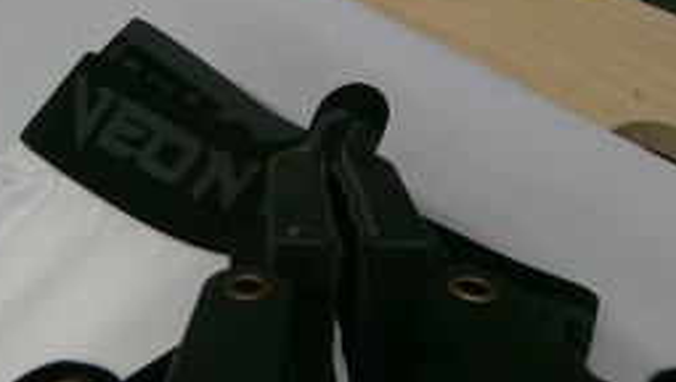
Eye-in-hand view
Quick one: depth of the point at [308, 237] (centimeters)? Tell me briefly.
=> Along the camera's viewing axis, the point at [308, 237] is 8 cm out.
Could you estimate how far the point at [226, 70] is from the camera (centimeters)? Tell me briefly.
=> The point at [226, 70] has a depth from the camera of 23 cm.
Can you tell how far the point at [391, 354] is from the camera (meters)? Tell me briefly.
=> In this image, the depth of the point at [391, 354] is roughly 0.08 m.
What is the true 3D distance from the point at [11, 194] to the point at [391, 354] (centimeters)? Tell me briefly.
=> Going straight from the point at [11, 194] to the point at [391, 354] covers 17 cm.
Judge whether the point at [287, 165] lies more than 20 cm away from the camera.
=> no
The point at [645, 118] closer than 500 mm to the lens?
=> yes
